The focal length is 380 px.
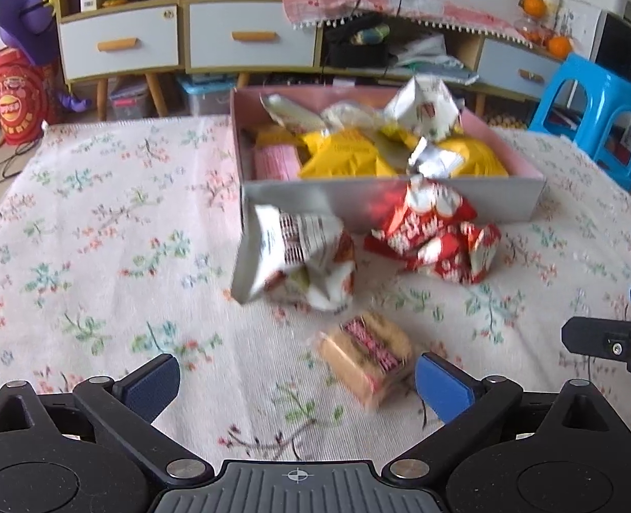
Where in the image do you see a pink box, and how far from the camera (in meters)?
(391,206), 0.257 meters

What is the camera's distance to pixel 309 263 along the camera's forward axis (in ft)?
0.66

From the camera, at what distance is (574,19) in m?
1.04

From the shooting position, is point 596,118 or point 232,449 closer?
point 232,449

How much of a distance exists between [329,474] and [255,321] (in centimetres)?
15.6

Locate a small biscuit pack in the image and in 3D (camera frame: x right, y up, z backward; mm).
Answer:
[368, 357], at (25, -48, -176)

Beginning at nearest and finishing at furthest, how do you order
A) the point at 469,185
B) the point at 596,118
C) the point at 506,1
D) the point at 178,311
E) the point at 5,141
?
the point at 178,311 < the point at 469,185 < the point at 596,118 < the point at 5,141 < the point at 506,1

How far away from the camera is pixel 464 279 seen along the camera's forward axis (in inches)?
9.42

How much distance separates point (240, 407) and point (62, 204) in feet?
0.78

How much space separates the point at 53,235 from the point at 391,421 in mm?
269

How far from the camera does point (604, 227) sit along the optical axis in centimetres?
33.4

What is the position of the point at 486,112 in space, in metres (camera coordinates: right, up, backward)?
(0.662, 0.557, -1.297)

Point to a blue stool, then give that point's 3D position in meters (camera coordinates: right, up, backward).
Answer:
(605, 117), at (0.865, 0.415, -0.832)

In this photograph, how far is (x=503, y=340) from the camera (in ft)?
0.69

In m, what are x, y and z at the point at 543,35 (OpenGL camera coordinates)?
(0.930, 0.892, -1.145)

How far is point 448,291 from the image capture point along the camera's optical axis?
0.24m

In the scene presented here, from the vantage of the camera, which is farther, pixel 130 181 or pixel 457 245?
pixel 130 181

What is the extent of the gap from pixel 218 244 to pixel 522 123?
1.53 meters

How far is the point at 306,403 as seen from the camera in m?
0.18

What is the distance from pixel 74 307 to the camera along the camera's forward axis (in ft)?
0.66

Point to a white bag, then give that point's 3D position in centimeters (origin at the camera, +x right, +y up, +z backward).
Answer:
(294, 260), at (-1.1, -0.2, -19.3)

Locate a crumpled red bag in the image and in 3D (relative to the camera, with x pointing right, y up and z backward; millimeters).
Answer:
(437, 235), at (79, 14, -239)
